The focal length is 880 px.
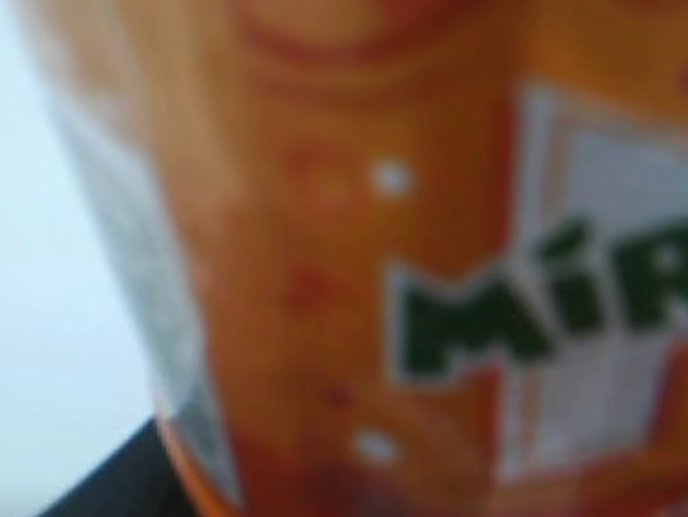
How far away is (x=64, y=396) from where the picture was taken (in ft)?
0.574

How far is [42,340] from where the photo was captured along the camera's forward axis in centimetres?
18.1

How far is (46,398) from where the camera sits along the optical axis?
175 millimetres

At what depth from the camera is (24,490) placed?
0.165m

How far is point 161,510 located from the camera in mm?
87

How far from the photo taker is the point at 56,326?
0.600ft
